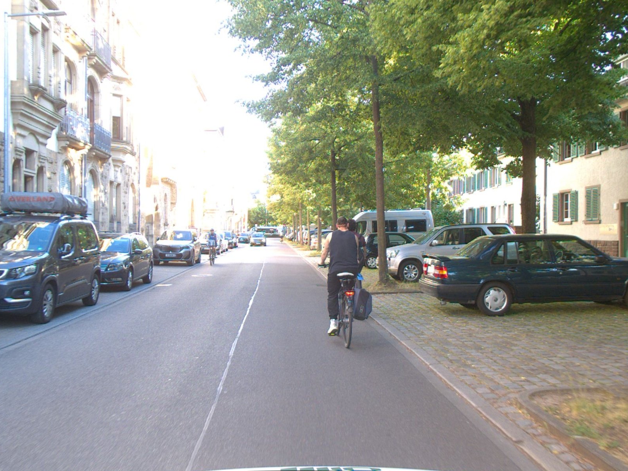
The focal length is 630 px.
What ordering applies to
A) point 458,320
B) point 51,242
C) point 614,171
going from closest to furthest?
point 458,320 < point 51,242 < point 614,171

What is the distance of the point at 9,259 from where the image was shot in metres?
10.3

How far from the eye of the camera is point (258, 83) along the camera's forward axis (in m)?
14.6

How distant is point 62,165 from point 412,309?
15219mm

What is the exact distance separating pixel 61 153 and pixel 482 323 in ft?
56.0

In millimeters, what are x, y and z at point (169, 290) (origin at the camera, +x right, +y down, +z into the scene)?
(-3953, 1440, 17252)

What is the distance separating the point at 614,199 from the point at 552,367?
848 inches

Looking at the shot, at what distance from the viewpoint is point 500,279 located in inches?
457

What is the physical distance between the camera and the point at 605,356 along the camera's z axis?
779cm

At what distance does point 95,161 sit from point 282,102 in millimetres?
12039

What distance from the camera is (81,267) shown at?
40.0 feet

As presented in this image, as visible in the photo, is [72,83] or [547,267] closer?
[547,267]

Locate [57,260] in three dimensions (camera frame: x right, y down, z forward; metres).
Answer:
(-4.53, 0.41, 11.08)

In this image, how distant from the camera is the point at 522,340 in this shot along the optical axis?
9.06m

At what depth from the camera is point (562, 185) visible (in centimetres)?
3119

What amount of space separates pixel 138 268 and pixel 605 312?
12.0m

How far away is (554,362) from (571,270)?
4.63 meters

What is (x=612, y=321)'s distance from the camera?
10.6 meters

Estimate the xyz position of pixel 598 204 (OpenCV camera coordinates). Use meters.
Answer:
(12.27, -1.27, 27.69)

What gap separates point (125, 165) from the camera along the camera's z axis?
31.8 metres

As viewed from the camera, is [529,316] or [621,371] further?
[529,316]

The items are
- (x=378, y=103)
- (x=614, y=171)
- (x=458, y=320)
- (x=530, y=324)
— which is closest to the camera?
(x=530, y=324)

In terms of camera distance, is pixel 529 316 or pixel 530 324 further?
pixel 529 316
